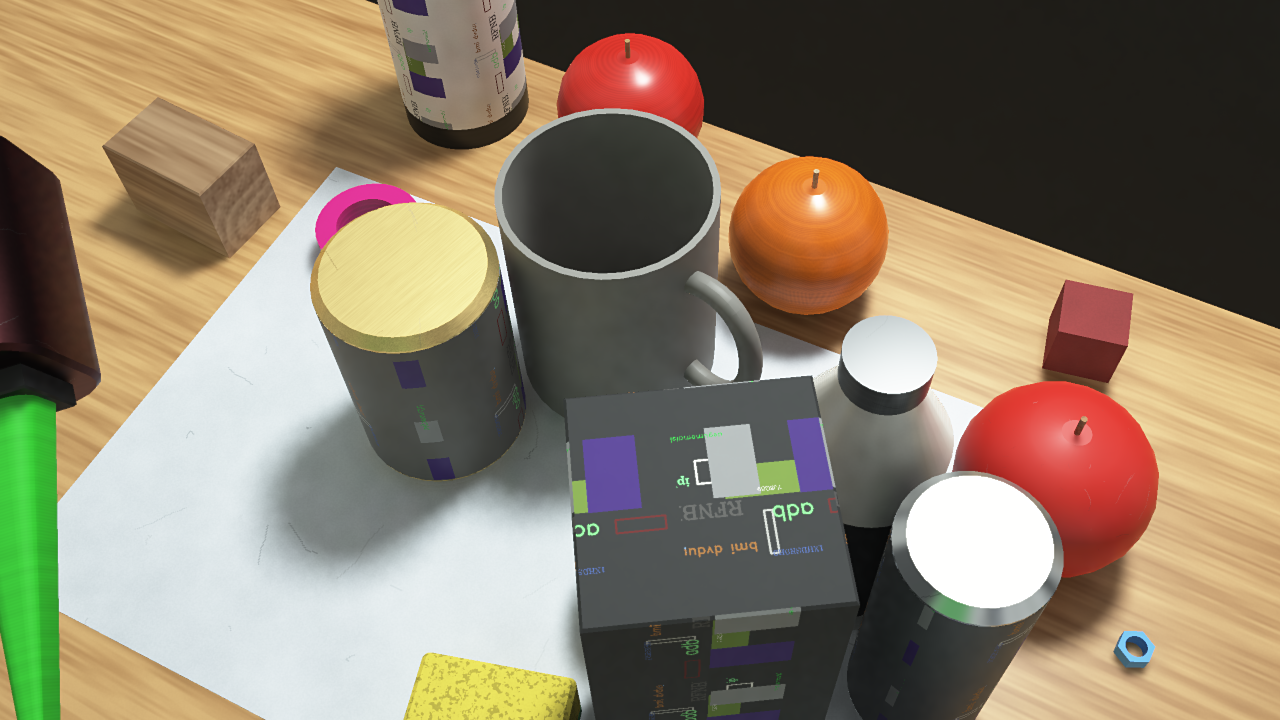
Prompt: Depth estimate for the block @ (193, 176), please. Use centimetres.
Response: 59.4cm

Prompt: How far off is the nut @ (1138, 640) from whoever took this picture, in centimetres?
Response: 49.9cm

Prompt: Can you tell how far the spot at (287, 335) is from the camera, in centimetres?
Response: 59.9cm

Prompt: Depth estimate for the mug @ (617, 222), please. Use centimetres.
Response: 57.8cm

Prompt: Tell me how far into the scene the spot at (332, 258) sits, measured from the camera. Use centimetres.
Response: 48.4cm

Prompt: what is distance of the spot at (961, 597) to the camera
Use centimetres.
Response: 37.3cm

